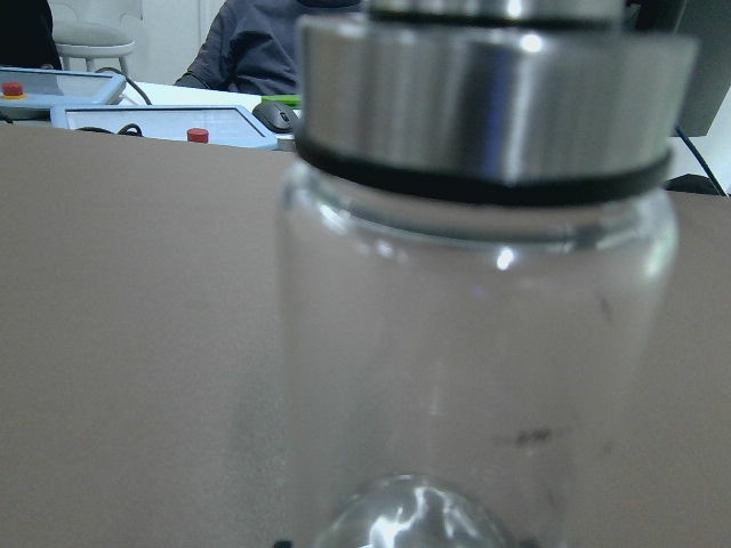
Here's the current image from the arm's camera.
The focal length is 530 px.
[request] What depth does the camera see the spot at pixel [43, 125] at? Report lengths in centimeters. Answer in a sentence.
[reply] The spot at pixel [43, 125] sits about 78.8 cm away.
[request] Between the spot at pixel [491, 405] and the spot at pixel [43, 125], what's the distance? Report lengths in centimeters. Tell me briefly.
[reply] Looks like 81.6 cm.
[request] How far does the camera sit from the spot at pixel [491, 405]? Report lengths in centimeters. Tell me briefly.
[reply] About 24.6 cm from the camera.
